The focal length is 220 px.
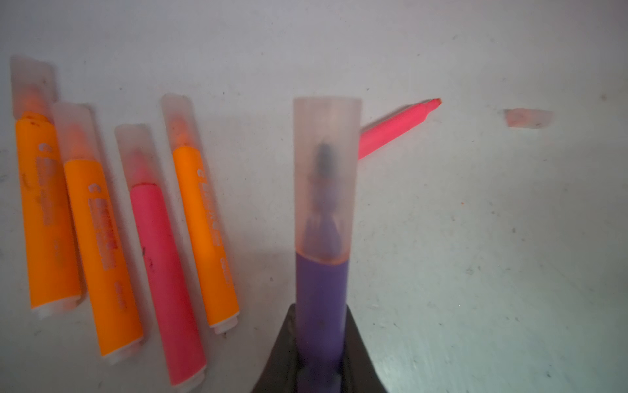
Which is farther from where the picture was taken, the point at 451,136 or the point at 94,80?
the point at 451,136

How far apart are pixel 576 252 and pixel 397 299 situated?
0.163m

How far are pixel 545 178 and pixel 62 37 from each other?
384 mm

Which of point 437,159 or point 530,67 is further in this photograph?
point 530,67

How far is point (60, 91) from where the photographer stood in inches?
5.41

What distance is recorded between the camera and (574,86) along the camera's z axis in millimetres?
238

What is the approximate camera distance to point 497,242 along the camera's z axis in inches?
6.53

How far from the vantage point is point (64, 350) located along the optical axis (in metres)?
0.105

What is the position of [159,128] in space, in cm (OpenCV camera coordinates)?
(-10.2, -3.8, 14.2)

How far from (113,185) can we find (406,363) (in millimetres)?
199

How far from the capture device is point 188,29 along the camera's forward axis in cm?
16.8

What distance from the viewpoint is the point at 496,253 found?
163 millimetres

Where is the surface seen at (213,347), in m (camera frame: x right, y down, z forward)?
(-0.055, 0.077, 0.116)

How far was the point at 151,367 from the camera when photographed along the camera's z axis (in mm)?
109

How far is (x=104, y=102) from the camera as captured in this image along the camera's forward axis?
5.54 inches

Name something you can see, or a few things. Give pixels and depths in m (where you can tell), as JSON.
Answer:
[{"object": "pink pen", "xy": [163, 269], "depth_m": 0.111}, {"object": "translucent pen cap", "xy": [326, 163]}, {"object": "purple pen", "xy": [321, 292]}]

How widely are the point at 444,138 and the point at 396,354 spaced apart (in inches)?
6.07

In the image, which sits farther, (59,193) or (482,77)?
(482,77)
